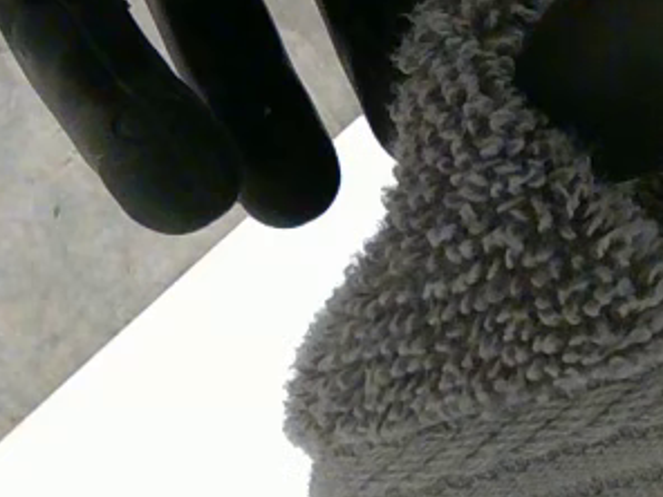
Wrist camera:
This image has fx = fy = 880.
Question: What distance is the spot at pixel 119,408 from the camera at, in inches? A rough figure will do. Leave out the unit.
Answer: 22

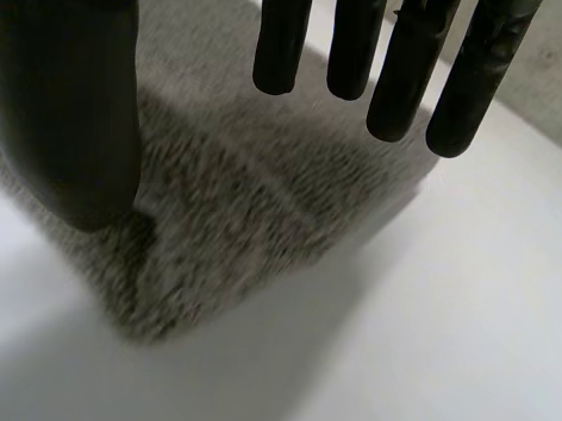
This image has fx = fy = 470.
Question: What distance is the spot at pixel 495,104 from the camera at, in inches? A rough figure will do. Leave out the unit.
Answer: 23

